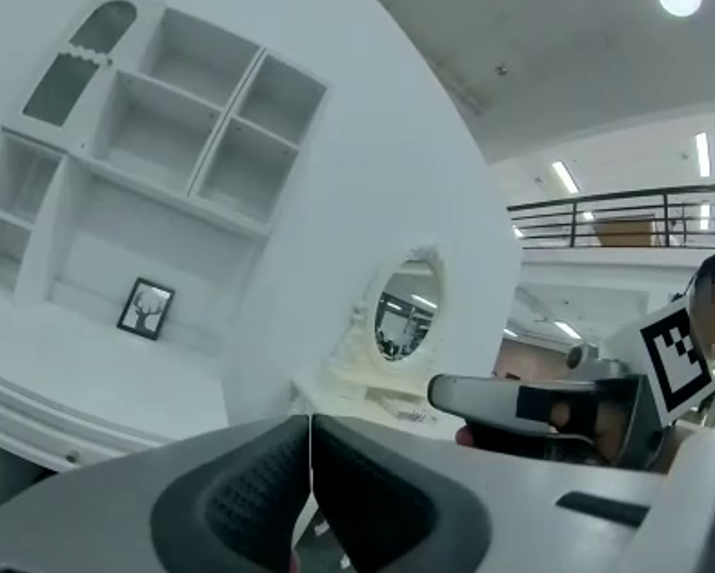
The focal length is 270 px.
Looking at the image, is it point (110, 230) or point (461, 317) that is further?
point (461, 317)

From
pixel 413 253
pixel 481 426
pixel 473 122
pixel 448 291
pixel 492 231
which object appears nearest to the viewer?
pixel 481 426

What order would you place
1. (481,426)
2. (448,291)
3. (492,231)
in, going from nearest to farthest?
(481,426)
(448,291)
(492,231)

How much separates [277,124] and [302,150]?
32.0 cm

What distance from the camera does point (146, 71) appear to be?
718mm

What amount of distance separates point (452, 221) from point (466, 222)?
0.513ft

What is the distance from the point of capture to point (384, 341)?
1511 mm

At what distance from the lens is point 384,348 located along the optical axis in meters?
1.508

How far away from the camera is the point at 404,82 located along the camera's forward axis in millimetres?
1459

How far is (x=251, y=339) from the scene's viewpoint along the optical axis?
1.104 m

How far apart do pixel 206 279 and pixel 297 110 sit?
86.9 centimetres

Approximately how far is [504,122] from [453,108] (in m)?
4.305

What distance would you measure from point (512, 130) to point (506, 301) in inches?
174.22

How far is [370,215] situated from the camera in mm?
1385

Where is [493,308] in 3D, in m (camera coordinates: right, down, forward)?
(1.046, 0.167, 2.057)

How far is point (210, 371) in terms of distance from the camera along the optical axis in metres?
0.853

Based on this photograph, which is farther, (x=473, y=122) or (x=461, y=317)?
(x=473, y=122)

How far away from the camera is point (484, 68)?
4128 millimetres

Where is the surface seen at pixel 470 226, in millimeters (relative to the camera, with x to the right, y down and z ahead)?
(767, -399, 1819)

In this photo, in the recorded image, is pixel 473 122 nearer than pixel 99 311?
No

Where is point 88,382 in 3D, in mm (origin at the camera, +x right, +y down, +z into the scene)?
(-589, 225, 421)

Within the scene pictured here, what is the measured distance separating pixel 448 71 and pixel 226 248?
18.750 ft

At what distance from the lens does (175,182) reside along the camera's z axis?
34.95 inches
